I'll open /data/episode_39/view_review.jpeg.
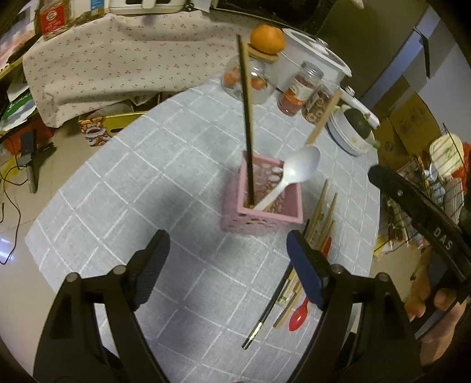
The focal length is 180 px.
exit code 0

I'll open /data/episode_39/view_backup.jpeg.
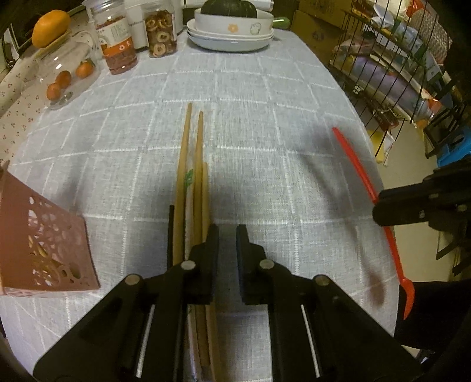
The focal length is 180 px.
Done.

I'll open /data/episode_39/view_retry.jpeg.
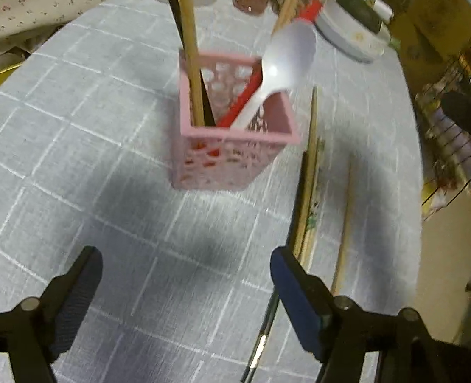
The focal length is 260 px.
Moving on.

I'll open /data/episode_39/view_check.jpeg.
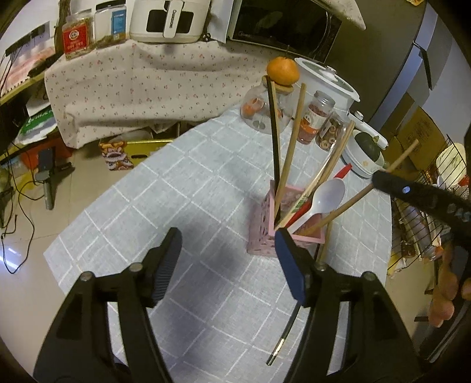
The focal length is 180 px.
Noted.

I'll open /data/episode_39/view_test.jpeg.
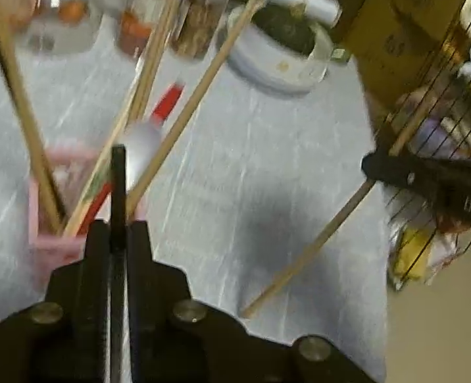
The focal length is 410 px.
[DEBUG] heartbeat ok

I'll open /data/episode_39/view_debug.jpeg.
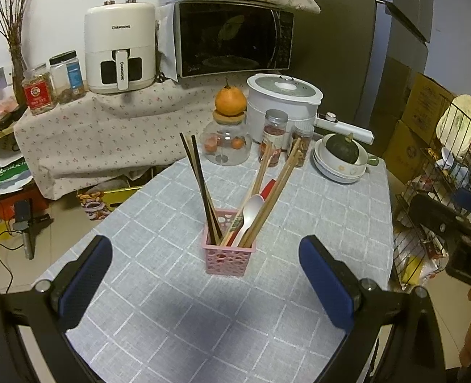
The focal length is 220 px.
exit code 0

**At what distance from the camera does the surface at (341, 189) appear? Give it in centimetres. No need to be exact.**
57 centimetres

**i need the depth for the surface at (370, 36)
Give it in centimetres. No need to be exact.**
56 centimetres

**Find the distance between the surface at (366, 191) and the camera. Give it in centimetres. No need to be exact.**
57 centimetres

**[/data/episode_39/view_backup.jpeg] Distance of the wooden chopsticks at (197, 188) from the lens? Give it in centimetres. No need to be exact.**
15 centimetres

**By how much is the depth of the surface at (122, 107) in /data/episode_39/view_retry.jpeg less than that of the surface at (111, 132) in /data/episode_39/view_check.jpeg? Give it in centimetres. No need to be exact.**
25 centimetres

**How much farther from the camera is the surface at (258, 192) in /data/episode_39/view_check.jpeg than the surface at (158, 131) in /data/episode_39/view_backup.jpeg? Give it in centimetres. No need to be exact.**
16 centimetres

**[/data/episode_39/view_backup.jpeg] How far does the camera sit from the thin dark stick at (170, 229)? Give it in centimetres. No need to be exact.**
13 centimetres

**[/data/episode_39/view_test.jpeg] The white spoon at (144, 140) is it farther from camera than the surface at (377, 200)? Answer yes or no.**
no

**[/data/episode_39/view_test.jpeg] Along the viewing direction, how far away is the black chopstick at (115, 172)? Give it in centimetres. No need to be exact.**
13 centimetres

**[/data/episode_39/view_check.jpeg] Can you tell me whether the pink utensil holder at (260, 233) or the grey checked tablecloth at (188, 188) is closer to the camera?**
the pink utensil holder

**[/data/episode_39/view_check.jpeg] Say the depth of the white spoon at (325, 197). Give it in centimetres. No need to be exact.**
21 centimetres

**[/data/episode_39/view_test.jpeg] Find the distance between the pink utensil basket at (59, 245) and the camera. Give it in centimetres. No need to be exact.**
23 centimetres

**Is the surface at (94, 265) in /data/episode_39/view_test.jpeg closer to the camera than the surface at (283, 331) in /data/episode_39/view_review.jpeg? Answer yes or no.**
yes

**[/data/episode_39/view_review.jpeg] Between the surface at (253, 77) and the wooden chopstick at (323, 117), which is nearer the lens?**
the wooden chopstick at (323, 117)

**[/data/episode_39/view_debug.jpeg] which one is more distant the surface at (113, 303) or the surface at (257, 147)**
the surface at (257, 147)

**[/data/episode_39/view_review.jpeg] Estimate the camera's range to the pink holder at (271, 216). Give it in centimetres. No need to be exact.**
18 centimetres

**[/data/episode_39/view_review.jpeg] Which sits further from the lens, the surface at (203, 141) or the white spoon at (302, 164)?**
the surface at (203, 141)

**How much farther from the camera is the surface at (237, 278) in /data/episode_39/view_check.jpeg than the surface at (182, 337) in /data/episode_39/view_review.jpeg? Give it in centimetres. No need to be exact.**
7 centimetres

